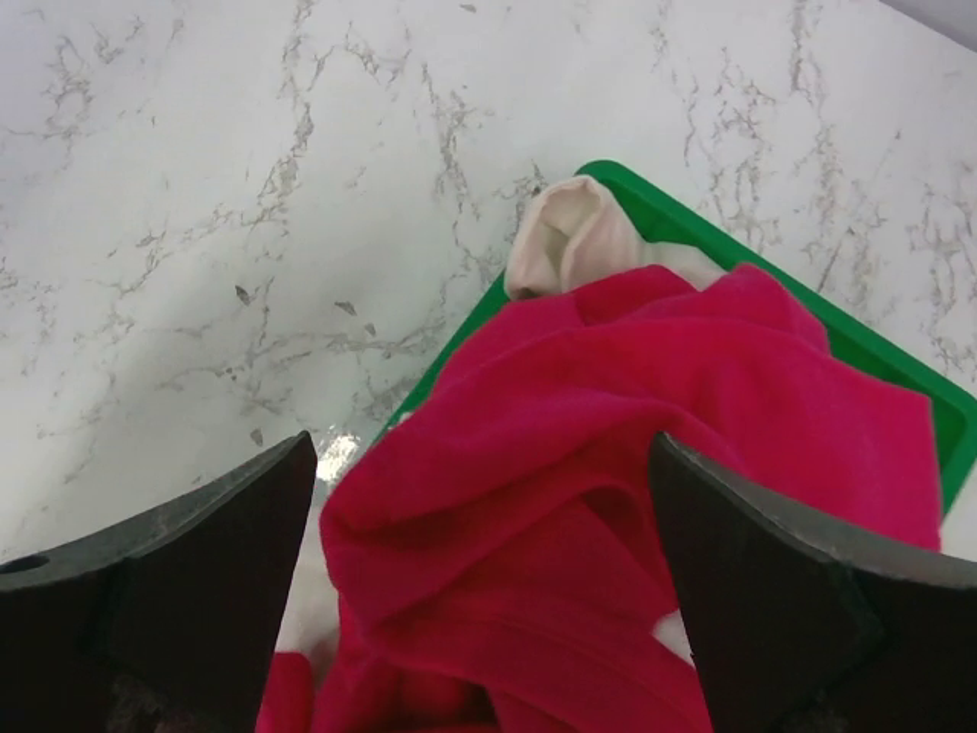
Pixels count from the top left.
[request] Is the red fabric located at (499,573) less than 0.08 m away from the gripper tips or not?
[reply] yes
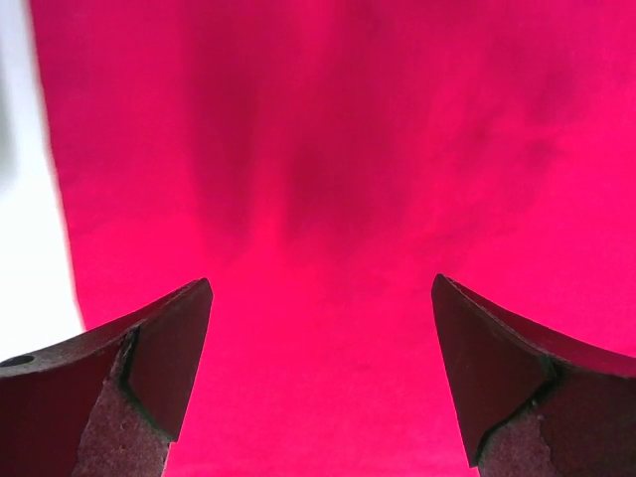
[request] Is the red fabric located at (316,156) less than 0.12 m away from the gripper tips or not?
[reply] yes
